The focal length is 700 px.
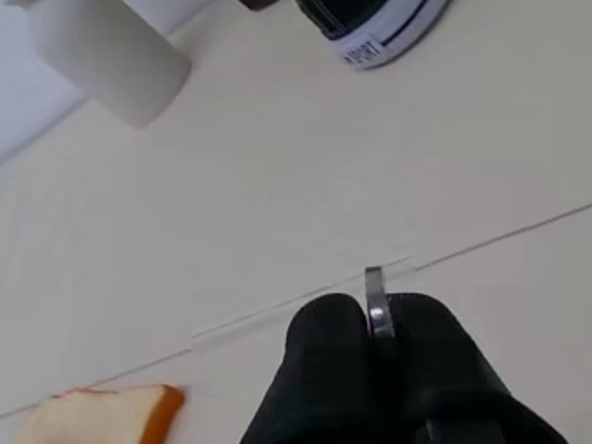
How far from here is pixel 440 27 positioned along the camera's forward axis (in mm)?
374

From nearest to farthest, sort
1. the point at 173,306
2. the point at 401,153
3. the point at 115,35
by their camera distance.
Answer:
the point at 401,153
the point at 173,306
the point at 115,35

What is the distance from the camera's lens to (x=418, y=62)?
14.50 inches

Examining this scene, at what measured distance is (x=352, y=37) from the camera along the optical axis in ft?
1.240

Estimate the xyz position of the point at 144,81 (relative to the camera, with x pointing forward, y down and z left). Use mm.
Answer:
(592, -119, 128)

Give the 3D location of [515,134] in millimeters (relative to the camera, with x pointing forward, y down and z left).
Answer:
(286, -36, -90)

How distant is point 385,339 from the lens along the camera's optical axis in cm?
8.3

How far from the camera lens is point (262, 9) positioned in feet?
1.886

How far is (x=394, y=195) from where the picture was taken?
0.318 meters

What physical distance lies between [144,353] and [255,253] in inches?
3.50

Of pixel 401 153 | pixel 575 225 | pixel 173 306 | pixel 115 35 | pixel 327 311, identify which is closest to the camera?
pixel 327 311

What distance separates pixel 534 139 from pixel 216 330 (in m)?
0.179

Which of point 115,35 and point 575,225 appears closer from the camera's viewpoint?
point 575,225

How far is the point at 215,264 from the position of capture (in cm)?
39.4

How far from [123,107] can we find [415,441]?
577 mm

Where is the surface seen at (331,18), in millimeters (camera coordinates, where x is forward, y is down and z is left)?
(376, -109, -19)

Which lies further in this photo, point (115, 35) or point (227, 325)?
point (115, 35)

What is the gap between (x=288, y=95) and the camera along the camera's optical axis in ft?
1.490

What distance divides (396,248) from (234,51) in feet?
1.059

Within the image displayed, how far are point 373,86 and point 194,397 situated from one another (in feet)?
0.631

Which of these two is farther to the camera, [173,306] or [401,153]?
[173,306]

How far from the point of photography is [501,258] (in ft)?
0.825

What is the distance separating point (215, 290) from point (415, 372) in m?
0.311
